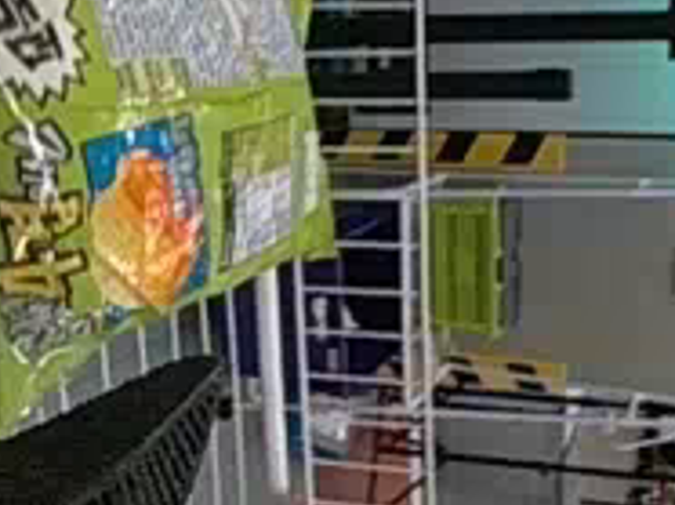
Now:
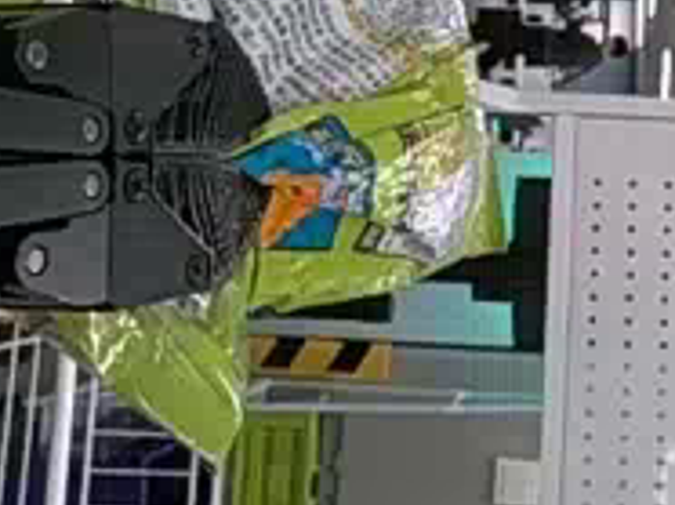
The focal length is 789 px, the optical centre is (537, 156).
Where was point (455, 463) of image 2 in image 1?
[637, 253]
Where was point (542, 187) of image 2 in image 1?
out of view
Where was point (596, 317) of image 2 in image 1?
out of view
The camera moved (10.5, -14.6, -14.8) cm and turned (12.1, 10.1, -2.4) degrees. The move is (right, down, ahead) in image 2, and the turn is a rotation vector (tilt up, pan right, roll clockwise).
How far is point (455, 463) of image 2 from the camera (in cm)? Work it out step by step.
Same point in image 1: (637, 253)
Lens distortion: small
With the camera's turn undone = (637, 253) rotated by (-12.1, -10.1, 2.4) degrees = (490, 430)
Disparity in x = 490 - 455 = 35 px
Pixels from centre = 490 - 537 = -47 px
Depth = (focal length * move right - pixels from centre * move ahead) / disparity = (789 * 10.5 - (-47) * (-14.8)) / 35 = (8284.5 - 695.6) / 35 = 7588.9 / 35 = 216.8 cm
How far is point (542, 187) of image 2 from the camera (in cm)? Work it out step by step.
Same point in image 1: out of view, so can't triangulate
Depth by eye ≈ 157.7 cm
